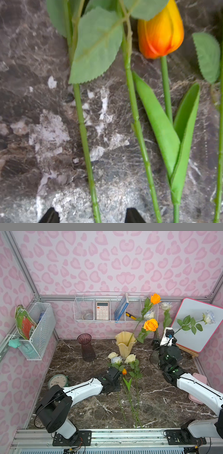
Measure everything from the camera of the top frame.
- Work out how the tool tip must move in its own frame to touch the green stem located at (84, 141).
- 6 millimetres left; 25 millimetres up; 45 millimetres forward.
